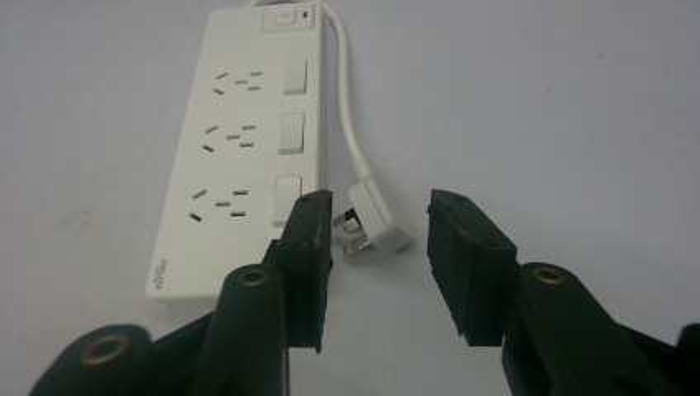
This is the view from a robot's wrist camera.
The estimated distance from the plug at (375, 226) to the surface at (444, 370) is 7.6cm.
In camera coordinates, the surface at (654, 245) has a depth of 18.9cm.
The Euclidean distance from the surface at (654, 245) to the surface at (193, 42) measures 34.3cm.
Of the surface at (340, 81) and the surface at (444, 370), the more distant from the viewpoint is the surface at (340, 81).
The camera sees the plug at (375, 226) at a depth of 17.2cm.
